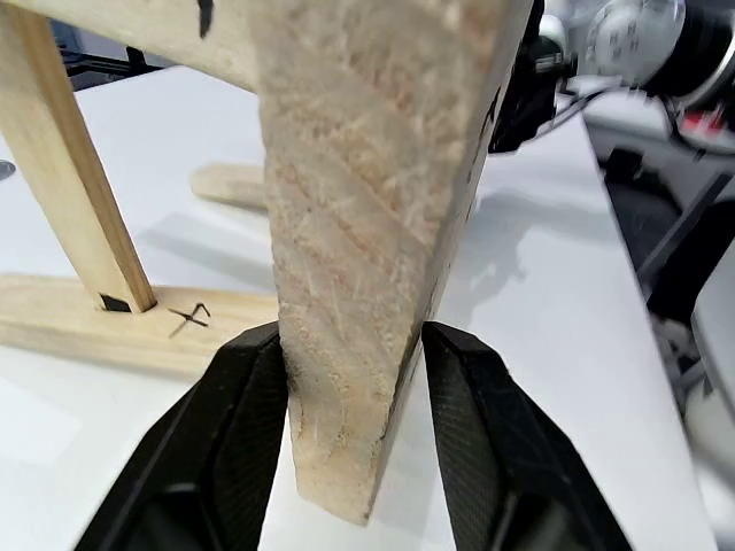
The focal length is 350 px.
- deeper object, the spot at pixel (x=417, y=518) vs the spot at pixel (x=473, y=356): spot at pixel (x=417, y=518)
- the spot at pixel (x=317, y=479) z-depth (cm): 11
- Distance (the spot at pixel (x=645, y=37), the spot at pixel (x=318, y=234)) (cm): 34
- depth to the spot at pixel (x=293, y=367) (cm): 8
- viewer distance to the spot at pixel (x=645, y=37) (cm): 25
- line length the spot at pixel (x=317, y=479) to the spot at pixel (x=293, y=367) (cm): 5
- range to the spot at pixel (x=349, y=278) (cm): 7
